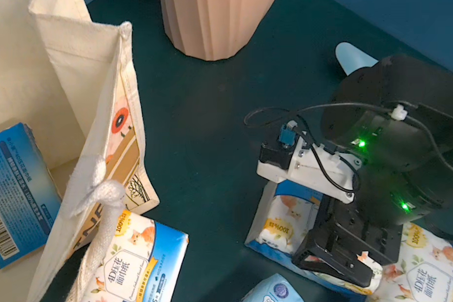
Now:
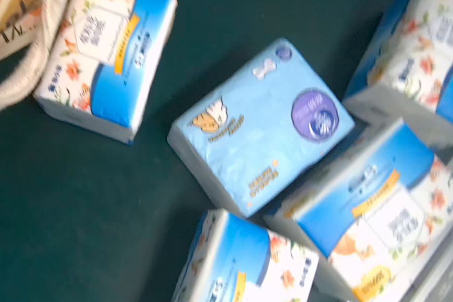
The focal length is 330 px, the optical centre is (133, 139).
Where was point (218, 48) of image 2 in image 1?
[226, 266]
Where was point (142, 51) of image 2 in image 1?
[158, 290]
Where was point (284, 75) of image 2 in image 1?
out of view
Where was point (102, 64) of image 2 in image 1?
out of view
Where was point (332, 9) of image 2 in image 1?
hidden
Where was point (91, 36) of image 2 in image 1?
[117, 276]
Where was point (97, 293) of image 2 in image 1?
out of view
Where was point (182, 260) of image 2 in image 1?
out of view
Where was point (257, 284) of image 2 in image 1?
out of view
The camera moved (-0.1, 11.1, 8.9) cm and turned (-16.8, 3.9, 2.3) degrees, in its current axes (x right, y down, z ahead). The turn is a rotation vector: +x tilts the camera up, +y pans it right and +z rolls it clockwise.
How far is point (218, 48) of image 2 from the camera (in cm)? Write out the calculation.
In image 1: (226, 266)
Lens distortion: small, but non-square pixels can throw off triangulation
Depth ≈ 36.4 cm
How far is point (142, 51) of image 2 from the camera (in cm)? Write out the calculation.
In image 1: (158, 290)
Lens distortion: small, but non-square pixels can throw off triangulation
Depth ≈ 28.3 cm
